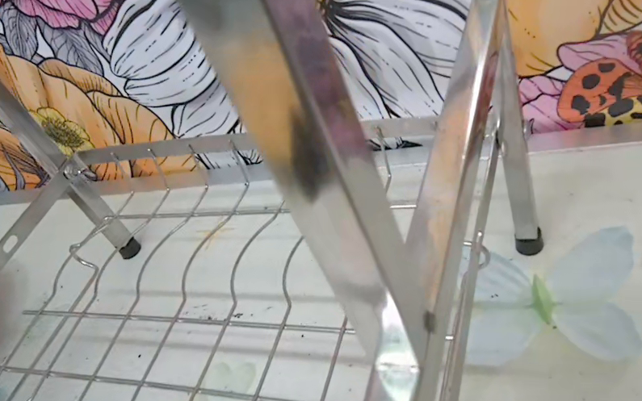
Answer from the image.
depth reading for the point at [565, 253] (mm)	296
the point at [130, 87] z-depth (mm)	482
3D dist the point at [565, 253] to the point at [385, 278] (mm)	230
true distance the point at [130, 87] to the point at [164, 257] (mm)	146
